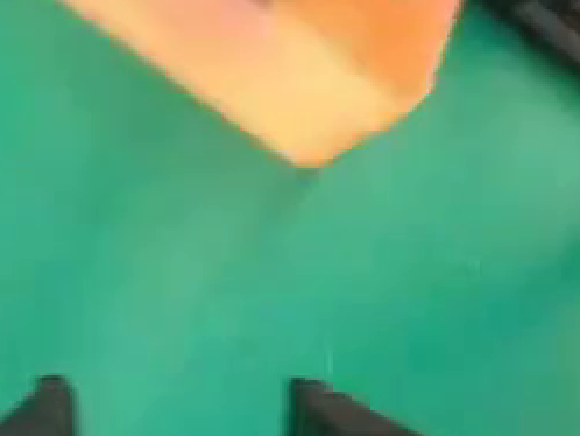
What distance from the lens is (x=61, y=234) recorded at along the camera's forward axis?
288mm

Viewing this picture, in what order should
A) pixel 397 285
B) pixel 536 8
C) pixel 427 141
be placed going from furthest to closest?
pixel 536 8 > pixel 427 141 > pixel 397 285

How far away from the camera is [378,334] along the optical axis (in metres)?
0.356

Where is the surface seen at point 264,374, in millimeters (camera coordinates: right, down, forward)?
(-11, 64, 311)

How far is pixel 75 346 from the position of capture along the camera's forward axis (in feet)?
0.884

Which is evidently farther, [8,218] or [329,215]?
[329,215]

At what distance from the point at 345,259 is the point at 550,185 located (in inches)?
6.95

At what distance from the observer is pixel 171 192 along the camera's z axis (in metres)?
0.329

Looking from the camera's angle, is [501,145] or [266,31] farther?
[501,145]

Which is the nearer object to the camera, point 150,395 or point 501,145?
point 150,395

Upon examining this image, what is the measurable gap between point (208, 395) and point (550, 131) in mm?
316

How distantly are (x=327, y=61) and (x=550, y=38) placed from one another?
0.262 meters

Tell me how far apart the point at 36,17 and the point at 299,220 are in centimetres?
15.3

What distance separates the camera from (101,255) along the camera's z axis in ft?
0.965

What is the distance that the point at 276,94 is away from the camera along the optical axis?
361 millimetres

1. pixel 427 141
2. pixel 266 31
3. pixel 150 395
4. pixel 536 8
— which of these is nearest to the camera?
pixel 150 395

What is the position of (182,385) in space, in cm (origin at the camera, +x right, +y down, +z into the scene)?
(-4.1, 6.5, 28.7)

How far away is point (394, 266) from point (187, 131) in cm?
12.0

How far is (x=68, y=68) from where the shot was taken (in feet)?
1.085

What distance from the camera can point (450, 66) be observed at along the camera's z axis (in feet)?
1.619

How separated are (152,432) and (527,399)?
20.1 centimetres

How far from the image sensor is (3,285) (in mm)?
264

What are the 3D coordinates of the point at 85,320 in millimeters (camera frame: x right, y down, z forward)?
(-77, 39, 277)
